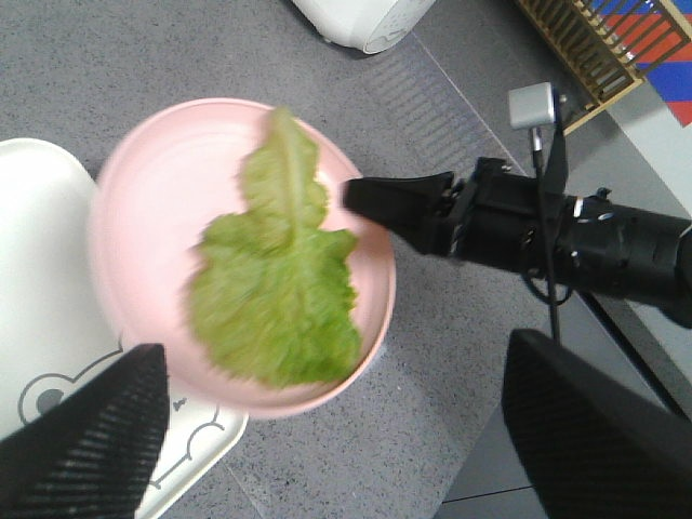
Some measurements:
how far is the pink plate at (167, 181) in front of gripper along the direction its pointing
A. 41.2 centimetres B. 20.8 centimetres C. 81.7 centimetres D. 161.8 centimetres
B
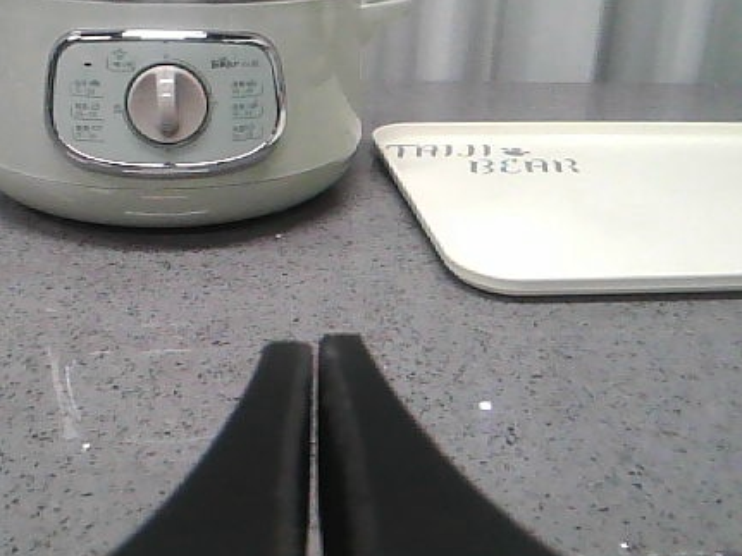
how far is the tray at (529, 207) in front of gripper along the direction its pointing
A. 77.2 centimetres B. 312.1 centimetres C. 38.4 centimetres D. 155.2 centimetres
C
